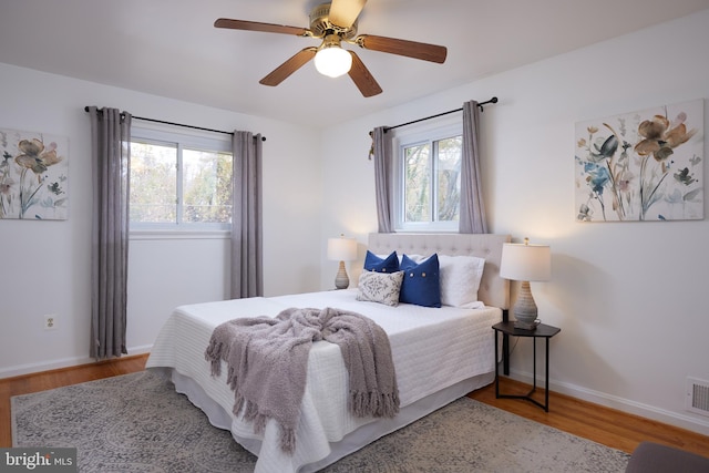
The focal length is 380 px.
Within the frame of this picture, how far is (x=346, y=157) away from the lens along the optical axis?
474 cm

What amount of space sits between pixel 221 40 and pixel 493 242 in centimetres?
253

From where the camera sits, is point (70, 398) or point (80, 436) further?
point (70, 398)

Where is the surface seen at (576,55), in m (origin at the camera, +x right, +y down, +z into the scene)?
(1.62, -1.32, 2.81)

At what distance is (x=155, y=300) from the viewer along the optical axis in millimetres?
3795

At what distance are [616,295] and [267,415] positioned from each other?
240 cm

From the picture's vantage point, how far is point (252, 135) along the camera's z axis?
432 centimetres

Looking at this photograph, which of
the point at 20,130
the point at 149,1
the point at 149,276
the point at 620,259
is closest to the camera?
the point at 149,1

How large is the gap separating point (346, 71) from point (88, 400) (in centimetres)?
281

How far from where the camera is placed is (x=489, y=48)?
9.12 ft

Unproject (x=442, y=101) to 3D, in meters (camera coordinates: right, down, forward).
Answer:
(0.84, -1.28, 3.65)

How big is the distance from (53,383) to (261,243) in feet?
7.10

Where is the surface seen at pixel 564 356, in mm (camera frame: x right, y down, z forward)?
(1573, 897, 2881)

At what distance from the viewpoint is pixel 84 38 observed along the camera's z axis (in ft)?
8.63

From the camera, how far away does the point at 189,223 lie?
13.5 ft

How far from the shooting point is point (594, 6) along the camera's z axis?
224cm

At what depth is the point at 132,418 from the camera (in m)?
2.43

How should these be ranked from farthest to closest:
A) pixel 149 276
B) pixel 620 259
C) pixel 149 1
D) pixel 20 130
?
pixel 149 276
pixel 20 130
pixel 620 259
pixel 149 1

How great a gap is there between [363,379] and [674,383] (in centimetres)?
200

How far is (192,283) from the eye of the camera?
4.03 metres

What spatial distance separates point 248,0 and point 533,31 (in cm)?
182

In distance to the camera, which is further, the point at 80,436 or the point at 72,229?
the point at 72,229
